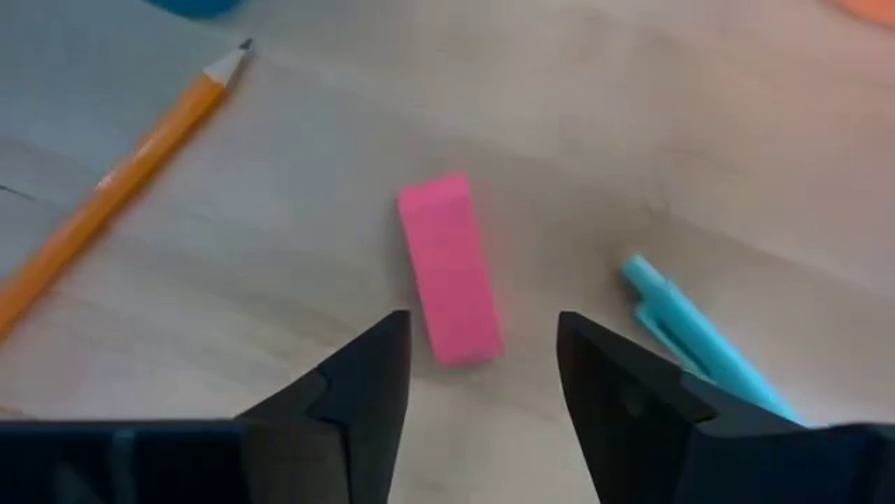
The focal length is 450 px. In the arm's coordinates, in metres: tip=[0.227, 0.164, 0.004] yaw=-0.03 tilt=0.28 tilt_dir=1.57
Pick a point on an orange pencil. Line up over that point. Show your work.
Orange pencil: at (115, 189)
Where the gripper would land: (488, 321)
Offset right in the image ≈ -0.100 m
Offset up in the image ≈ 0.036 m
Image right, in the arm's axes = (cos(yaw), sin(yaw)) = (cos(-0.03), sin(-0.03)) = (1.000, -0.030)
Image up, in the arm's axes = (-sin(yaw), cos(yaw)) = (0.030, 1.000)
Move = offset right × image right + offset up × image up = -0.100 × (1.000, -0.030) + 0.036 × (0.030, 1.000) = (-0.099, 0.039) m
Target = tip + move = (0.227, 0.164) + (-0.099, 0.039) = (0.128, 0.203) m
Distance to move = √((-0.099)² + 0.039²) = 0.106 m
Lined up to begin with (within 0.02 m)? 0.106 ≥ 0.02, so no
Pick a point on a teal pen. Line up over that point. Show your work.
Teal pen: at (705, 354)
Where the gripper would land: (488, 321)
Offset right in the image ≈ 0.061 m
Offset up in the image ≈ -0.010 m
Image right, in the arm's axes = (cos(yaw), sin(yaw)) = (cos(-0.03), sin(-0.03)) = (1.000, -0.030)
Image up, in the arm's axes = (-sin(yaw), cos(yaw)) = (0.030, 1.000)
Move = offset right × image right + offset up × image up = 0.061 × (1.000, -0.030) + (-0.010) × (0.030, 1.000) = (0.061, -0.012) m
Target = tip + move = (0.227, 0.164) + (0.061, -0.012) = (0.288, 0.152) m
Distance to move = √(0.061² + (-0.012)²) = 0.062 m
Lined up to begin with (within 0.02 m)? 0.062 ≥ 0.02, so no
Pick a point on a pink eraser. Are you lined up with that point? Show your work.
Pink eraser: at (448, 269)
Where the gripper would land: (488, 321)
Offset right in the image ≈ -0.011 m
Offset up in the image ≈ 0.014 m
Image right, in the arm's axes = (cos(yaw), sin(yaw)) = (cos(-0.03), sin(-0.03)) = (1.000, -0.030)
Image up, in the arm's axes = (-sin(yaw), cos(yaw)) = (0.030, 1.000)
Move = offset right × image right + offset up × image up = -0.011 × (1.000, -0.030) + 0.014 × (0.030, 1.000) = (-0.011, 0.014) m
Target = tip + move = (0.227, 0.164) + (-0.011, 0.014) = (0.216, 0.178) m
Distance to move = √((-0.011)² + 0.014²) = 0.018 m
Lined up (within 0.02 m)? 0.018 < 0.02, so yes
